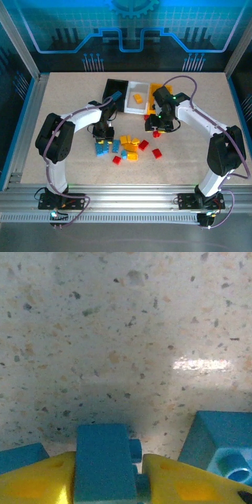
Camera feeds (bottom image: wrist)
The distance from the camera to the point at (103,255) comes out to 6.2 cm.
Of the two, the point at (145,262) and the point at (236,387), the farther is the point at (236,387).
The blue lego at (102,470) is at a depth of 7.6 cm.
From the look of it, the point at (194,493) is 7.2 cm from the camera.
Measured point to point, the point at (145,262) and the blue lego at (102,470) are 6.4 cm apart.
